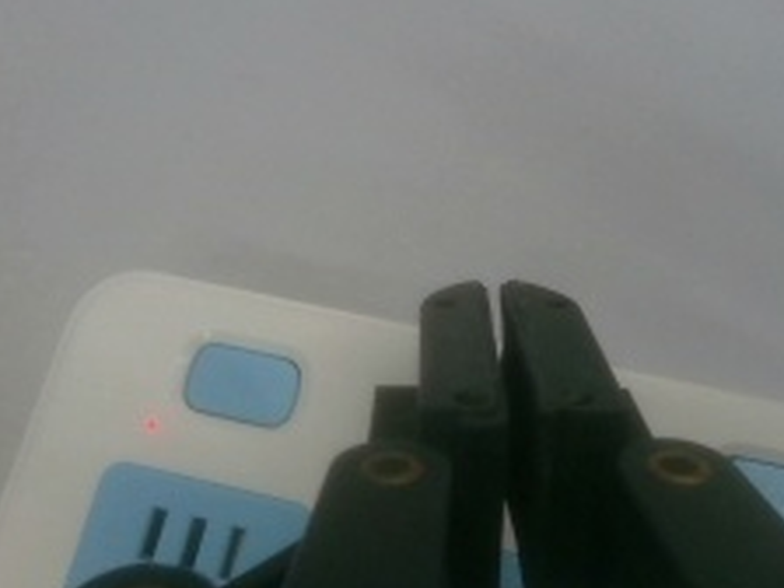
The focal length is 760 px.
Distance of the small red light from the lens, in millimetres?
Approximately 119 mm.
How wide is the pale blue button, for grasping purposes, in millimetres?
Approximately 11 mm.
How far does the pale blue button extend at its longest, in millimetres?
Approximately 18 mm.
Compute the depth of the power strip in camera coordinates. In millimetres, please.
Approximately 124 mm.
